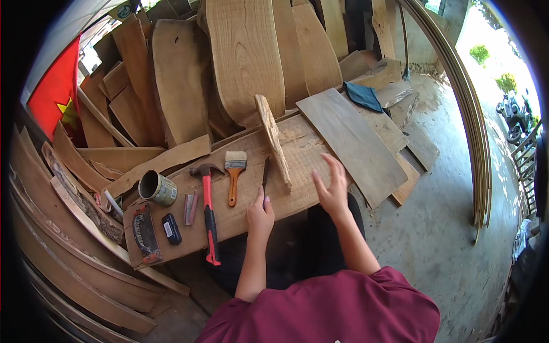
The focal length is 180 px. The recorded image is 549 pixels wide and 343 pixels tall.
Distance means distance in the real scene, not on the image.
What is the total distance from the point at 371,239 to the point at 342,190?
0.550m

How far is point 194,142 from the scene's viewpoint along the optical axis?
0.622 meters

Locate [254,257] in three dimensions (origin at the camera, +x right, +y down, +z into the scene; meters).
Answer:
(-0.059, 0.206, 0.414)

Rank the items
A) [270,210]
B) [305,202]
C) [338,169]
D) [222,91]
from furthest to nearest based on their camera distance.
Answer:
[222,91] → [305,202] → [270,210] → [338,169]

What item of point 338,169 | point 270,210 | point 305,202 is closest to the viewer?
point 338,169

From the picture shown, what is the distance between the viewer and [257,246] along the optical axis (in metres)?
0.422

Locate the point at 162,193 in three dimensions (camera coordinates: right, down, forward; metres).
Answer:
(-0.375, 0.054, 0.482)

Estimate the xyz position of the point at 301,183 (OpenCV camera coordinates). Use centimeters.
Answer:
(7.5, 1.9, 55.0)

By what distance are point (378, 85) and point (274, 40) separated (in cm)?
61.2

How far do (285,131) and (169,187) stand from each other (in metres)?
0.457

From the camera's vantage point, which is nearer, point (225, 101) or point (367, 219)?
point (225, 101)

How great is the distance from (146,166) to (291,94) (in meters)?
0.738

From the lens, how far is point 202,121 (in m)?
0.645

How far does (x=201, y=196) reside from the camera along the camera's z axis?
0.552 metres

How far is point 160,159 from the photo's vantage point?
2.000 ft

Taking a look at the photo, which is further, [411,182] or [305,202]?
[411,182]

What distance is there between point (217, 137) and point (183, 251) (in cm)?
47.4

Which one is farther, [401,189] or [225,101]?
[401,189]

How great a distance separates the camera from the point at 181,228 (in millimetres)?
514

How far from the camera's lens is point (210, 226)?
1.638 feet

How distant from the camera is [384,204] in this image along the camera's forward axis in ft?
2.568

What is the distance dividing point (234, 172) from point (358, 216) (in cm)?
46.9

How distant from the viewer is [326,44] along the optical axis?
65.9 centimetres
